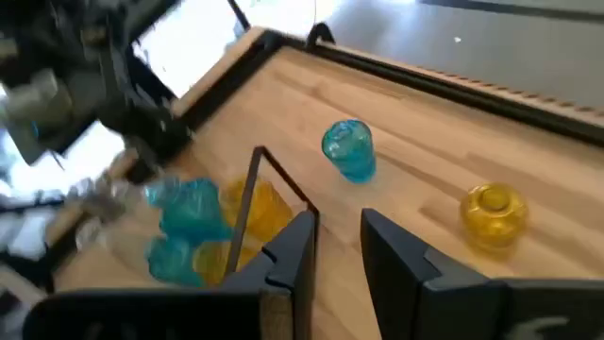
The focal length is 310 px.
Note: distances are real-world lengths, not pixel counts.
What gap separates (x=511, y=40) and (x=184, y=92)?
64.13 inches

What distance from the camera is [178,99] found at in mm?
819

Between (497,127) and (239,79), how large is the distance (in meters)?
0.559

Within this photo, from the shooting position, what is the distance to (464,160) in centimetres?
41.9

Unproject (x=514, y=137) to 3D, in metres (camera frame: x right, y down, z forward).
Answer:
(0.277, -0.043, 0.407)

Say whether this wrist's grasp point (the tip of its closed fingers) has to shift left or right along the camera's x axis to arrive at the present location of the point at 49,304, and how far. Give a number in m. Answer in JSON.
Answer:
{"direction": "left", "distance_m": 0.040}

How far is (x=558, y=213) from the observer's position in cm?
34.3

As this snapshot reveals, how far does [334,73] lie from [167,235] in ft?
1.423

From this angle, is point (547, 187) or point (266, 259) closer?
point (266, 259)

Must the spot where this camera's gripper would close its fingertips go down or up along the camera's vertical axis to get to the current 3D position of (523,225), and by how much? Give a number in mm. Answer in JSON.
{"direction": "down", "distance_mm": 34}

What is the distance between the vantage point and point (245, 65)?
0.763 meters

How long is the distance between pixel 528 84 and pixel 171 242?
1637 millimetres

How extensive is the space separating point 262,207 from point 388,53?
5.831ft

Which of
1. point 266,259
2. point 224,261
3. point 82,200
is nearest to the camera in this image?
point 266,259

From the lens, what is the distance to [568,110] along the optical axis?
0.391 meters

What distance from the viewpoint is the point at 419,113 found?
48.9 cm

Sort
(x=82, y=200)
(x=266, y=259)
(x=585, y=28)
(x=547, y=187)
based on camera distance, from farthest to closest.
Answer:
(x=585, y=28)
(x=82, y=200)
(x=547, y=187)
(x=266, y=259)

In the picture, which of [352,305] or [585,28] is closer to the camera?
[352,305]

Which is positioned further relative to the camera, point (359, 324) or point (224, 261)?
point (359, 324)

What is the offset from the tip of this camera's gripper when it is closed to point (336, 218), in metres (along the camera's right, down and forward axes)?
(0.032, 0.054, 0.343)

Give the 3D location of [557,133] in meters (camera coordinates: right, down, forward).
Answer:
(0.318, -0.046, 0.387)

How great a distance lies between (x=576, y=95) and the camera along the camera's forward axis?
128.5 cm

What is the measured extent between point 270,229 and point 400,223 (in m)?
0.173

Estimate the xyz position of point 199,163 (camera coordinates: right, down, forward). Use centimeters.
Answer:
(-22.8, -1.2, 64.6)

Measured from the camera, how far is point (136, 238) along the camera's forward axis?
0.399 meters

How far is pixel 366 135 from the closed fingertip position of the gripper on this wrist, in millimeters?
310

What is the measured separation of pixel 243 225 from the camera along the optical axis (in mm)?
283
